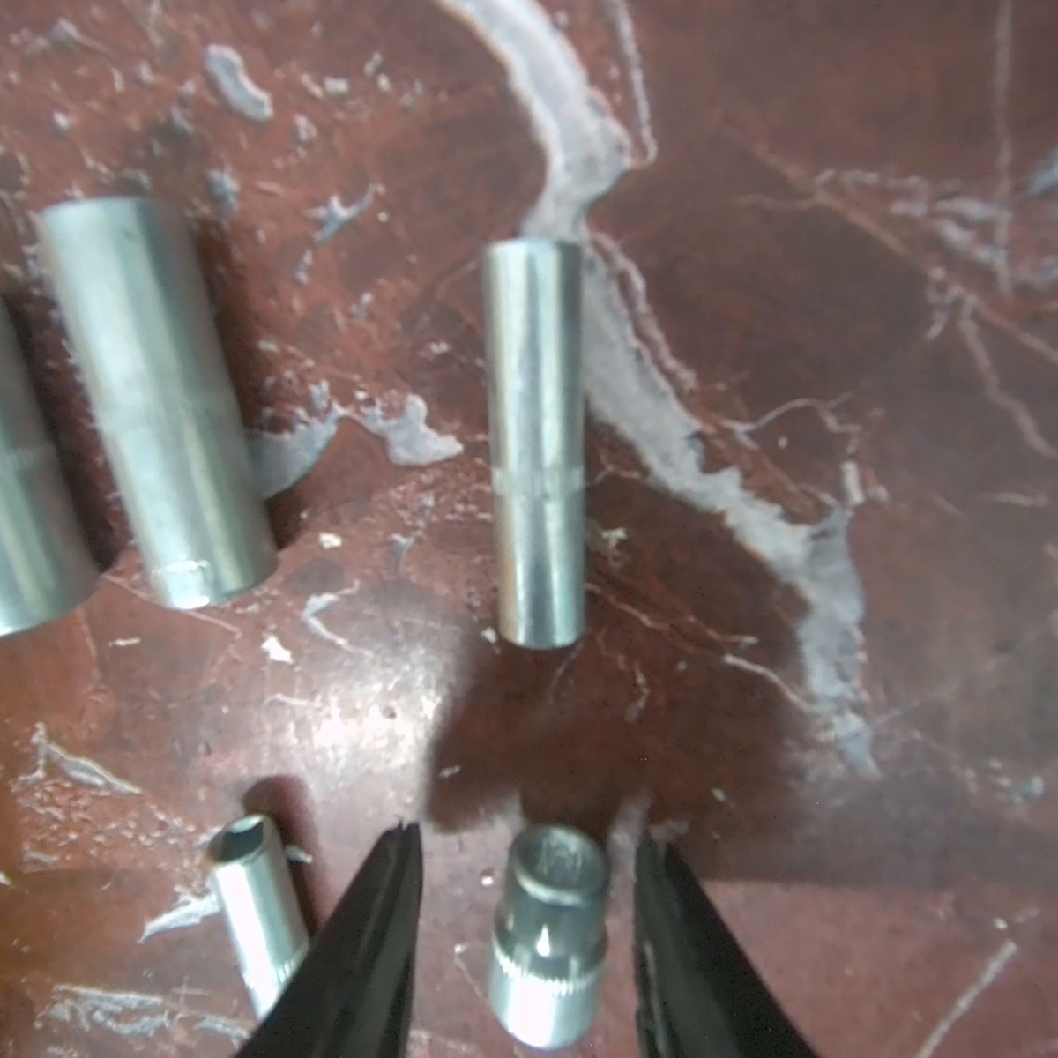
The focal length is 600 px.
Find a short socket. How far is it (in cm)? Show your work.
Position in the image: (547, 927)
Opposite edges: (492, 930), (606, 943)
Size in the image = √((606 − 492)² + (943 − 930)²) = 115 px
Physical size ≈ 1.8 cm
Distance = focal length × physical size / size in the image = 600 × 1.8 / 115 = 9.4 cm
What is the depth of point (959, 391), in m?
0.072
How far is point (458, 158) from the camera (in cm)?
7.5
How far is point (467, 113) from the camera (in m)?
0.073
